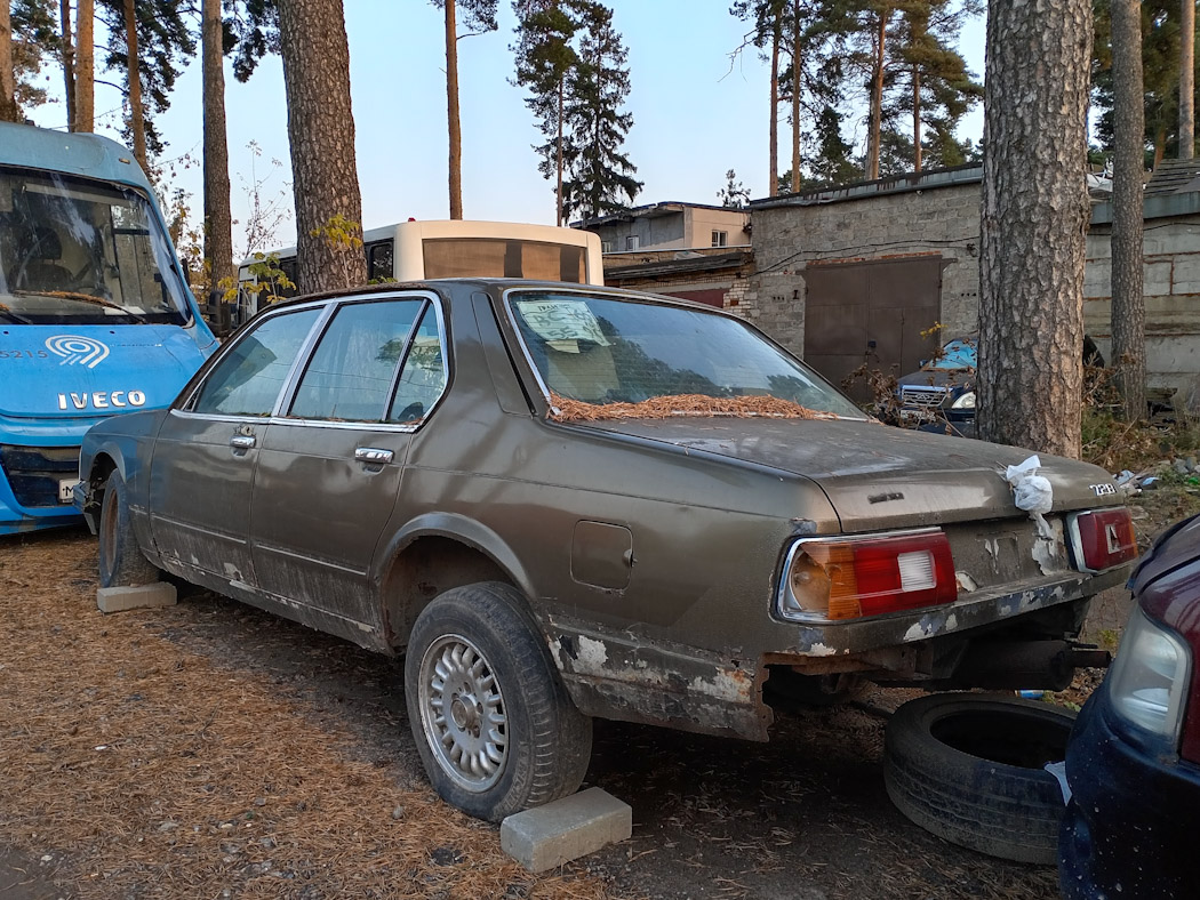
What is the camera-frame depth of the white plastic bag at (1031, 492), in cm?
260.5
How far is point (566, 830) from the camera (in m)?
2.63
